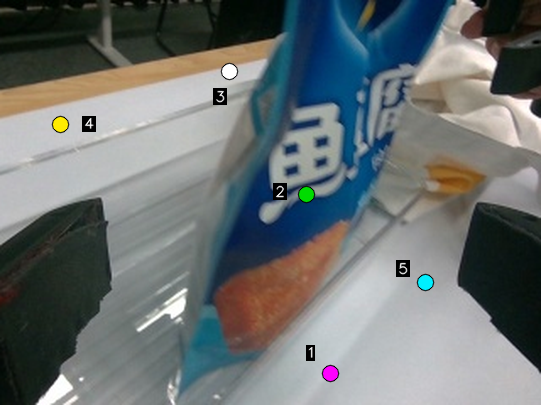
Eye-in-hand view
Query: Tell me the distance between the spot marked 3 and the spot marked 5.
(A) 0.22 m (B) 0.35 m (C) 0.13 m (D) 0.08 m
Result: B
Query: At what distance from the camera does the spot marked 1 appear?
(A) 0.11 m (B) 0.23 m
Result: B
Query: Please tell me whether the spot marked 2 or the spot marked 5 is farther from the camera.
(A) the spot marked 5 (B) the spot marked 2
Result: A
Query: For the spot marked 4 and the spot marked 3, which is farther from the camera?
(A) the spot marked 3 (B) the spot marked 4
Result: A
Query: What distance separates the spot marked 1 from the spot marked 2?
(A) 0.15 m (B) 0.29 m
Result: A
